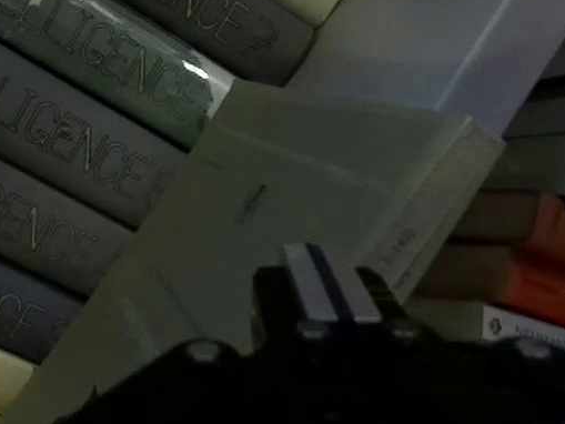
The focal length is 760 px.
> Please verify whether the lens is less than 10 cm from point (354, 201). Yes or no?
no
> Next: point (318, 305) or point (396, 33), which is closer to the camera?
The closer one is point (318, 305).
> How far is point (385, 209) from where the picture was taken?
The depth is 19.2 cm.
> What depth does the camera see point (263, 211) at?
It's roughly 24.3 cm from the lens.
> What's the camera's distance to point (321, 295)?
Its depth is about 14.2 cm.
